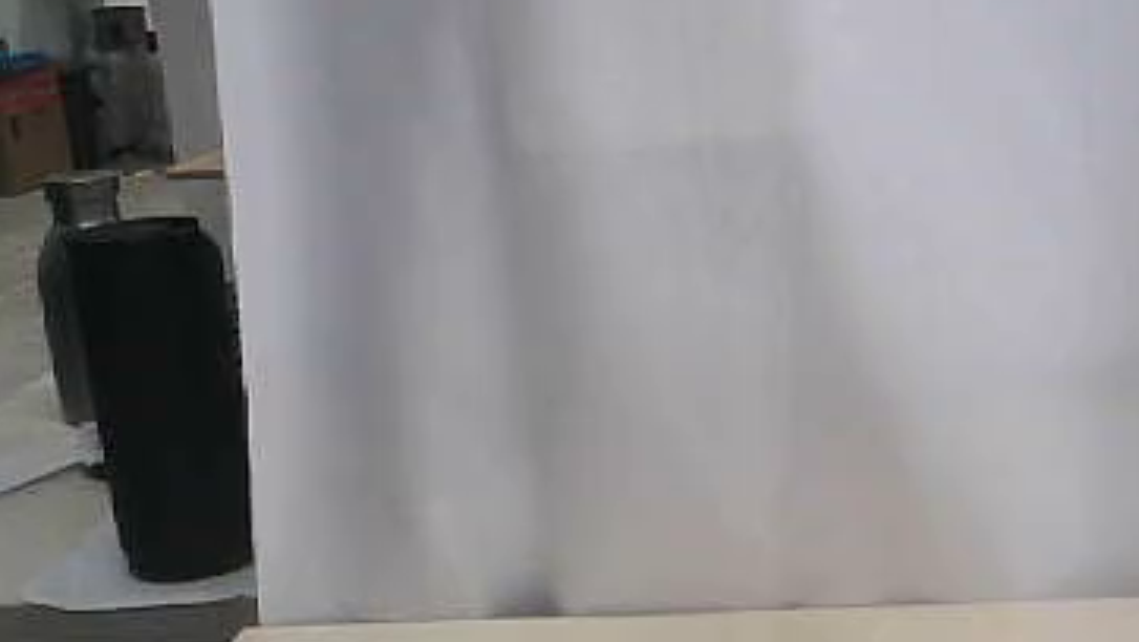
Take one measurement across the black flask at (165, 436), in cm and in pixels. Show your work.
Actual span ≈ 18.7 cm
Edges: (138, 217), (184, 579)
Span in the image = √((184 − 138)² + (579 − 217)²) = 365 px
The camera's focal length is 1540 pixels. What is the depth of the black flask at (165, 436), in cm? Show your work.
Distance = focal length × actual span ÷ span in the image = 1540 × 18.7 ÷ 365 = 78.9 cm
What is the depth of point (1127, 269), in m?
0.672
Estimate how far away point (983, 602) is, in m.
0.719
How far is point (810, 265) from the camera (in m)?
0.675
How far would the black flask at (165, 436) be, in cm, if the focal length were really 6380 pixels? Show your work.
Distance = focal length × actual span ÷ span in the image = 6380 × 18.7 ÷ 365 = 326.9 cm
